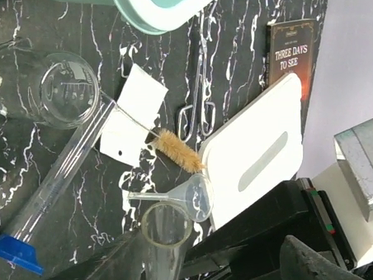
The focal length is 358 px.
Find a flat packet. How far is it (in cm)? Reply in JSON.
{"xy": [134, 113], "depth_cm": 38.3}
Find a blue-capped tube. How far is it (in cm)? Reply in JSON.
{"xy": [64, 172], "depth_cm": 33.1}
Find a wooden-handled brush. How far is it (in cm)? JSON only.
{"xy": [178, 149], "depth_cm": 43.9}
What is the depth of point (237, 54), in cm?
51.9
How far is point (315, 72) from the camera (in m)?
0.806
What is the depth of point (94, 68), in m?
0.333
